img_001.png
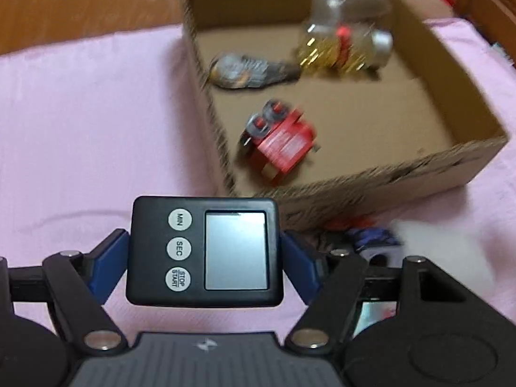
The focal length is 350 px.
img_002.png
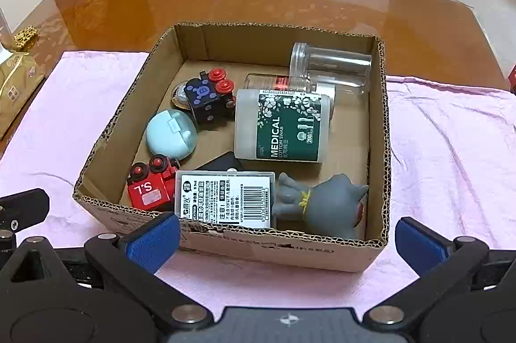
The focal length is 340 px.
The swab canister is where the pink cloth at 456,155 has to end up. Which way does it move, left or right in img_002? left
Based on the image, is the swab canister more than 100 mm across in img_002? no
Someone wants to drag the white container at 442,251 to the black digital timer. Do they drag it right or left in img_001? left
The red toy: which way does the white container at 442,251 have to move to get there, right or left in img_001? left
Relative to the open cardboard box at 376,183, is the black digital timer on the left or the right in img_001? left
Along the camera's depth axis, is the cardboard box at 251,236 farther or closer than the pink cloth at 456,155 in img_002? closer
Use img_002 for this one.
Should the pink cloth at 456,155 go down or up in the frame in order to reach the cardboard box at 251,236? down
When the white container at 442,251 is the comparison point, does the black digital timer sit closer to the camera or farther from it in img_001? closer
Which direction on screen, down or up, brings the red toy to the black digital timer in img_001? down
